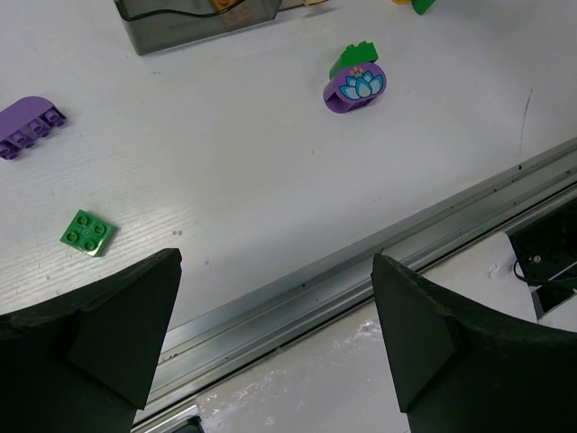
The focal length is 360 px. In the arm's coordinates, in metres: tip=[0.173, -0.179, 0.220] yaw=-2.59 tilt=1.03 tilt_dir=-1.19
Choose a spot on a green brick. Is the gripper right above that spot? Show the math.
Green brick: pixel (88, 234)
Where the gripper would land: (223, 260)
Offset right in the image ~ -0.118 m
Offset up in the image ~ 0.021 m
Image right, in the arm's axes = (cos(yaw), sin(yaw)) = (cos(-2.59), sin(-2.59)) = (-0.852, -0.524)
Image up, in the arm's axes = (-sin(yaw), cos(yaw)) = (0.524, -0.852)
Move = offset right * image right + offset up * image up = -0.118 * (-0.852, -0.524) + 0.021 * (0.524, -0.852) = (0.112, 0.044) m
Goal = tip + move = (0.173, -0.179) + (0.112, 0.044) = (0.285, -0.135) m
Length of the move = sqrt(0.112**2 + 0.044**2) = 0.120 m
Lined up (within 0.02 m)? 0.120 >= 0.02, so no
